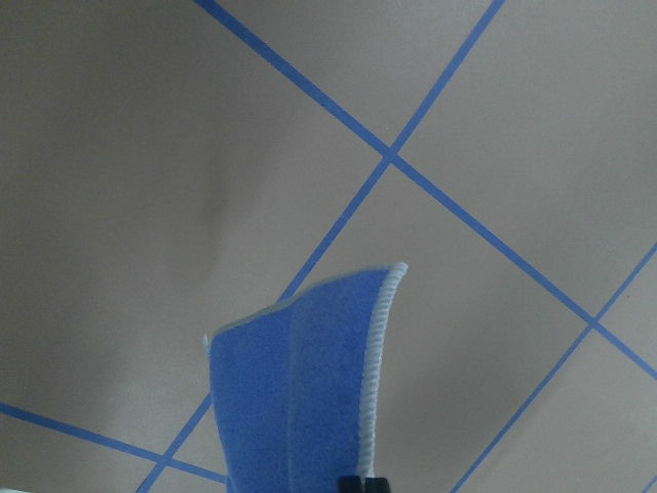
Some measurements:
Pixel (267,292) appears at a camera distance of 19 inches.
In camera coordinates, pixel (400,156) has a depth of 18 inches.
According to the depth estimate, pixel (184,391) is 19 inches from the camera.
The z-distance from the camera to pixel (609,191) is 22 inches.
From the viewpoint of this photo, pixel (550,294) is 23 inches away.
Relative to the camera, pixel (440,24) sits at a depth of 17 inches.
